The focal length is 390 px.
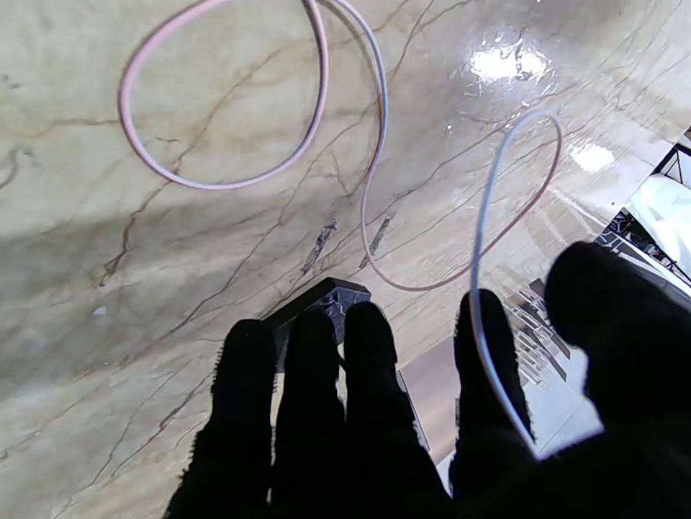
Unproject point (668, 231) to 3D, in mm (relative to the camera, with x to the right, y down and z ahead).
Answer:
(2907, -250, 3257)

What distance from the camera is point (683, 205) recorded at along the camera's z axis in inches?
134.65

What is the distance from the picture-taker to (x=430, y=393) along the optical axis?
2.009 ft

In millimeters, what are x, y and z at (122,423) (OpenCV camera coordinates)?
(-133, 99, 249)

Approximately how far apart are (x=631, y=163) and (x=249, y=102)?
2.191 ft

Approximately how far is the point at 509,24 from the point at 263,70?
14.8 centimetres

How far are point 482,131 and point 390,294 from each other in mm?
163

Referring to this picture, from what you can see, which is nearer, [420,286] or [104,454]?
[104,454]

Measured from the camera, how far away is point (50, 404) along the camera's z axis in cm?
20.3

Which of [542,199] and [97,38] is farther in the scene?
[542,199]

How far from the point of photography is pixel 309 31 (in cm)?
14.9

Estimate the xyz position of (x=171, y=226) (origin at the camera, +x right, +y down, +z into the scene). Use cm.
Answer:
(-7.2, -1.4, 17.3)

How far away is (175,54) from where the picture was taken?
0.129 meters

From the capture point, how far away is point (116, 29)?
117 millimetres

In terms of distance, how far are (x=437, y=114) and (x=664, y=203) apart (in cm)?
438.6

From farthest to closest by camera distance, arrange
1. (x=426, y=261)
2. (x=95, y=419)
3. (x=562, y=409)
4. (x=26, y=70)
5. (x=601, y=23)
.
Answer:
(x=562, y=409) > (x=426, y=261) > (x=601, y=23) > (x=95, y=419) > (x=26, y=70)

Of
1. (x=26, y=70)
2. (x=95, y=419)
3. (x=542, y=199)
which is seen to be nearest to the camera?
(x=26, y=70)

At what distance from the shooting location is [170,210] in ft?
0.550

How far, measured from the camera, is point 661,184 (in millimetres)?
3542

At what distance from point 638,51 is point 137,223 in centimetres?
41.8

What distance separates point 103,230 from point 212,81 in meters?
0.069

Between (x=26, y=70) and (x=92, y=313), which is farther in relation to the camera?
(x=92, y=313)

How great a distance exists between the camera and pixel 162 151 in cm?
14.8
